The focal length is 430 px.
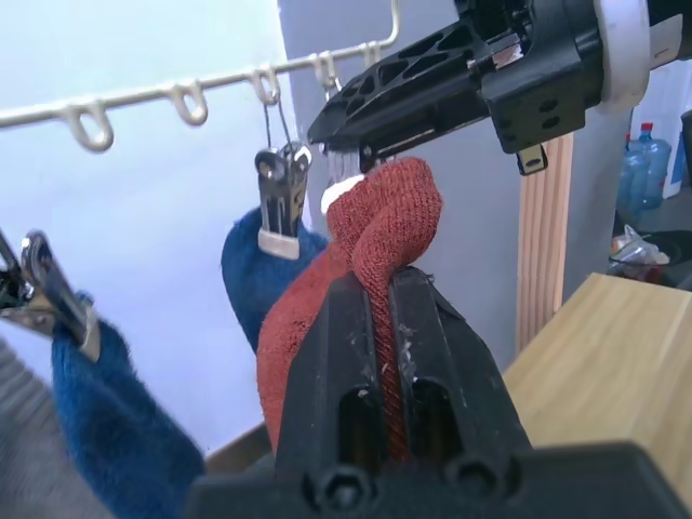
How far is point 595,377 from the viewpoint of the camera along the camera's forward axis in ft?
1.235

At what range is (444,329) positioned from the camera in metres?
0.073

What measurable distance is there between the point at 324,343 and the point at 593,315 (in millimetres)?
486

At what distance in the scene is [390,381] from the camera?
0.072 meters

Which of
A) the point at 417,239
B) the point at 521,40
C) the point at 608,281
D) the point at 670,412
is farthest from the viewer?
the point at 608,281

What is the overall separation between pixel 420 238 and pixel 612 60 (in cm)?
8.7

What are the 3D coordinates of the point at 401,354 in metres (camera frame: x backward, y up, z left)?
(-0.068, -0.016, -0.009)

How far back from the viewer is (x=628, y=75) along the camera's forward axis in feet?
0.408

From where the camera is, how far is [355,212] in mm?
105

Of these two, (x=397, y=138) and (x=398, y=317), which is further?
(x=397, y=138)

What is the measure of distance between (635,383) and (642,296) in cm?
16.2

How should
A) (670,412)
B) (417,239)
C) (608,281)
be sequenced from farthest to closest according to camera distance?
(608,281)
(670,412)
(417,239)

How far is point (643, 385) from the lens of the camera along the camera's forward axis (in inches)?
14.29

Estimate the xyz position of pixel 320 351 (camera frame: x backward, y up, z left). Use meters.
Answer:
(-0.070, -0.016, 0.004)

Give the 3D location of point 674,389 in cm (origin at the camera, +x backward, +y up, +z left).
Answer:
(-35.4, -11.4, -27.9)

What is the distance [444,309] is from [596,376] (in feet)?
1.239

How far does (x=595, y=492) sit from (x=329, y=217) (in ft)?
0.281

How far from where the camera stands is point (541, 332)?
17.49 inches

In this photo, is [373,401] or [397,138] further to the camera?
[397,138]

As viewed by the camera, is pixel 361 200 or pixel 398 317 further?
pixel 361 200

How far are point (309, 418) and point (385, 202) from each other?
0.179 ft

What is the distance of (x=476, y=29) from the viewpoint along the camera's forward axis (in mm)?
143

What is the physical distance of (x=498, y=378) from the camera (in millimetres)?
67
